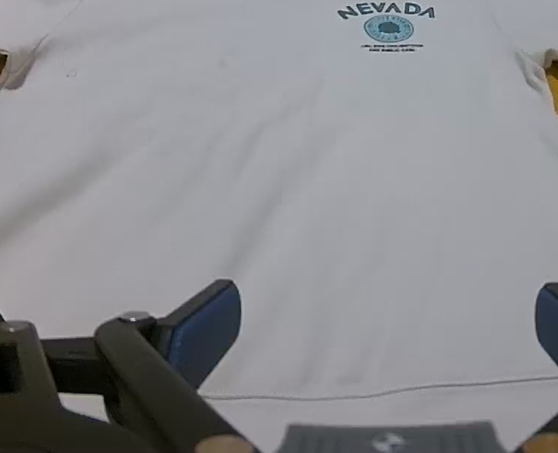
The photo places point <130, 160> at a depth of 45 cm.
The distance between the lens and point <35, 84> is 50 cm.
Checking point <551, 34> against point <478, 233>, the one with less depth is point <478, 233>.
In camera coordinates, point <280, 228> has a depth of 42 cm.
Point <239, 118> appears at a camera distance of 48 cm.
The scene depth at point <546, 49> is 55 cm.
